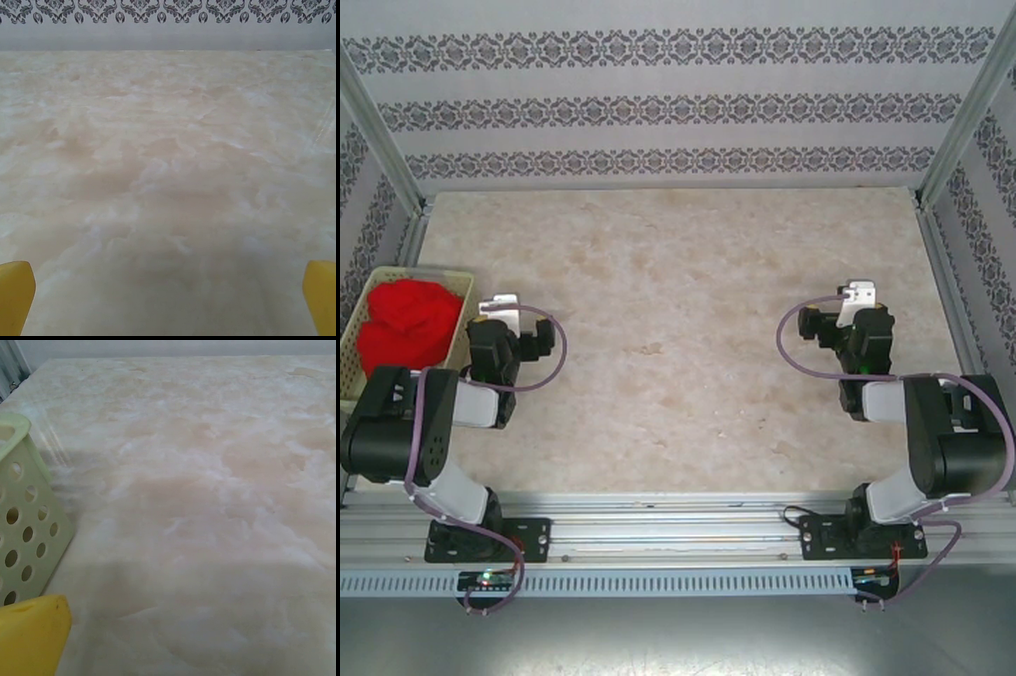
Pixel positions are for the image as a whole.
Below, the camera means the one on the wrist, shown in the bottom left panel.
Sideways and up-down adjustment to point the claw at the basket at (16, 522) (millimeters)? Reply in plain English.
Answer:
Slide 96 millimeters to the left and 6 millimeters up.
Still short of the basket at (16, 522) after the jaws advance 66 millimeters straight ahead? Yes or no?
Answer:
no
